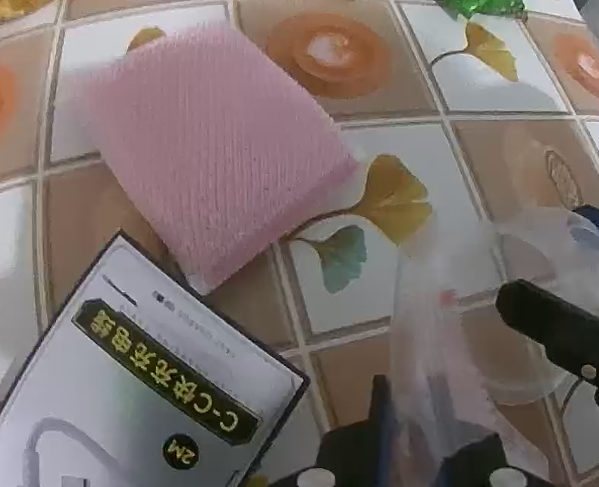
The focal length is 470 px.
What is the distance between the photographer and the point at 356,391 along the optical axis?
171 millimetres

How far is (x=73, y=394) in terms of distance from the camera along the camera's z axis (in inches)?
4.99

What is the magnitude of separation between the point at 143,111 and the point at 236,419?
0.384ft

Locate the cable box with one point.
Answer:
(130, 415)

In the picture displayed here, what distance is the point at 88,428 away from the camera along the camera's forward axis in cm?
12.5

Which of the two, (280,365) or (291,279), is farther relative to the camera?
(291,279)

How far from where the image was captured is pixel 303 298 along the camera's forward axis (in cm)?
18.3

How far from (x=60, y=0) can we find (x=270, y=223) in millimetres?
203

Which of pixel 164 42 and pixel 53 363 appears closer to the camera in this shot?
pixel 53 363

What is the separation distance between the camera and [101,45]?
21.6cm

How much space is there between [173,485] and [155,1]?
237 mm

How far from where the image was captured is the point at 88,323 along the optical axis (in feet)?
0.440

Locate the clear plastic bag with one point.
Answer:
(440, 331)

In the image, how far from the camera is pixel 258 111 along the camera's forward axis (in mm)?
179

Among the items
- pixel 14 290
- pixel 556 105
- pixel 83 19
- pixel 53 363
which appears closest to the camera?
pixel 53 363

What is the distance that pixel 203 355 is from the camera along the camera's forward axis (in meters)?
0.140

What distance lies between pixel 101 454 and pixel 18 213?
0.368 ft

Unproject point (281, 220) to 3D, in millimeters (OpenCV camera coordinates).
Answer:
(-7, -8, 172)

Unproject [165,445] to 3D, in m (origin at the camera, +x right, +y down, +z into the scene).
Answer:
(-0.043, 0.059, 0.129)
